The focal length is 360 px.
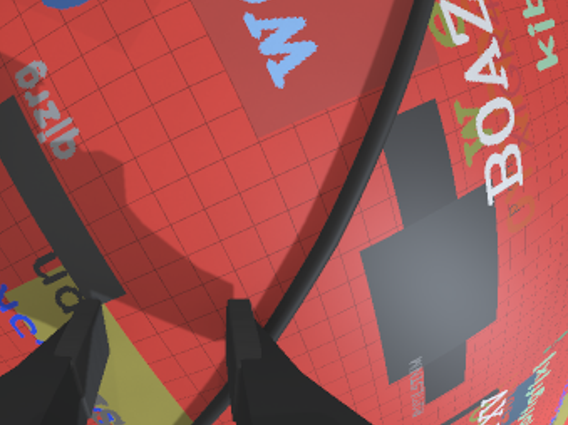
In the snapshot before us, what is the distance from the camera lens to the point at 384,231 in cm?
10.9

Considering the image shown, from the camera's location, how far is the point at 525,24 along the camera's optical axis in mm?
101

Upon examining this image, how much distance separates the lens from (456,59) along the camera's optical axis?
98 millimetres

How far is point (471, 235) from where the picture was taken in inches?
4.70

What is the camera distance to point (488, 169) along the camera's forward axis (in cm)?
11.3

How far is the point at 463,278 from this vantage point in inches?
4.92

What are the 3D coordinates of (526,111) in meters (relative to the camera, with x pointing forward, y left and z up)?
(0.111, -0.094, 0.037)

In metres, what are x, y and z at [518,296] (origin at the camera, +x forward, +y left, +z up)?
(0.140, -0.111, -0.036)

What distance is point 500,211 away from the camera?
0.395ft

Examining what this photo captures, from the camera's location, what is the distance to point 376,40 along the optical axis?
90 mm

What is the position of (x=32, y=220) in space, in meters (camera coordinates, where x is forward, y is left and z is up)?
(0.081, 0.069, -0.002)

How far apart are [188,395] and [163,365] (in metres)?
0.017

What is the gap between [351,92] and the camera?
0.093m

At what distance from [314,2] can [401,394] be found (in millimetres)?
150
